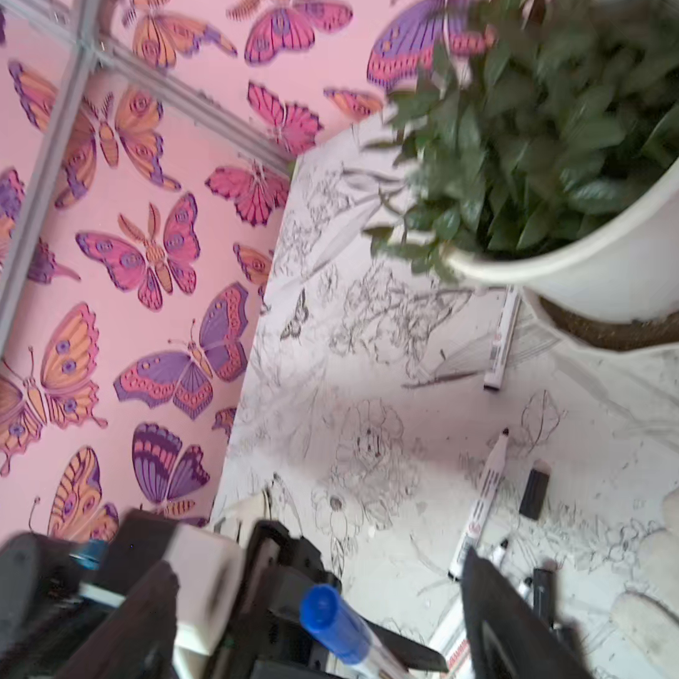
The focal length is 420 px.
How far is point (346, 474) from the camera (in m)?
0.498
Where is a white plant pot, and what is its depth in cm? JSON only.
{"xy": [648, 264], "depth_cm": 22.4}
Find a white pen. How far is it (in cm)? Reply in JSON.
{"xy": [493, 470], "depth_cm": 34.6}
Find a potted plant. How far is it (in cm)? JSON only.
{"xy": [585, 176], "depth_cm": 19.6}
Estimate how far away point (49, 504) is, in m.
0.688
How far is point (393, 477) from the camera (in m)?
0.440
